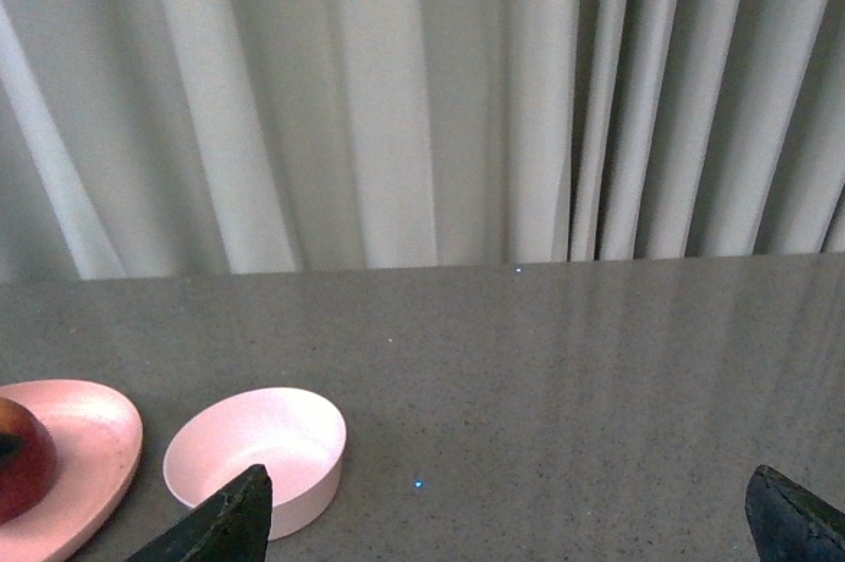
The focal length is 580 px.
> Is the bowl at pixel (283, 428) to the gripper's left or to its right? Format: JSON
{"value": "left"}
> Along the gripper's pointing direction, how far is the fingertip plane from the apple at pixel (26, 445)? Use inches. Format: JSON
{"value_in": 8.6}
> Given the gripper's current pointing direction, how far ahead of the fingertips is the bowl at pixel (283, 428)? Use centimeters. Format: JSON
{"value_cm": 27.4}
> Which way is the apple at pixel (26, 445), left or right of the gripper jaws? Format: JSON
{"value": "left"}
